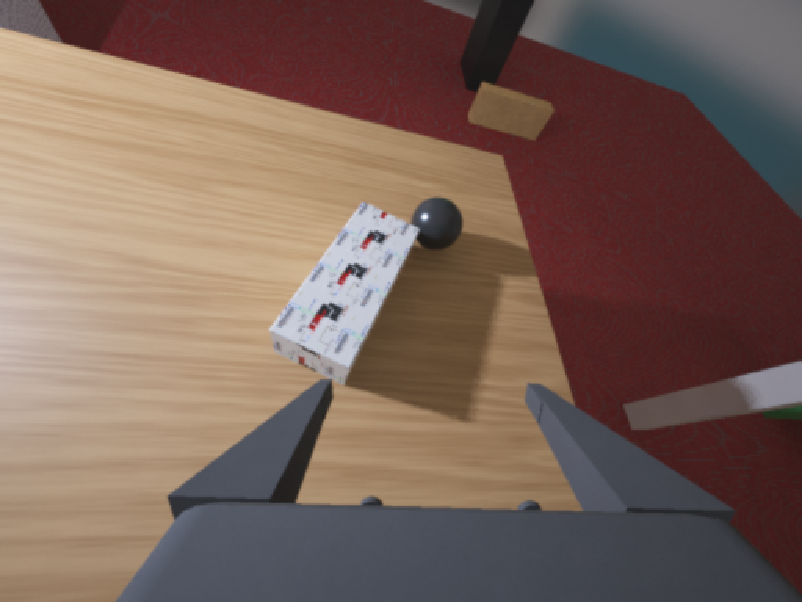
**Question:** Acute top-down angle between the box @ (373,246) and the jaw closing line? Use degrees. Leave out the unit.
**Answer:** 70

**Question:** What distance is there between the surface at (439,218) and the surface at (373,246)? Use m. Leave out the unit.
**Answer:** 0.09

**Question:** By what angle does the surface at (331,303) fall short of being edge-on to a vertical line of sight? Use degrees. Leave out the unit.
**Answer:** 90

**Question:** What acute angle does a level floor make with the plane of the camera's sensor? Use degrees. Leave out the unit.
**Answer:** 34

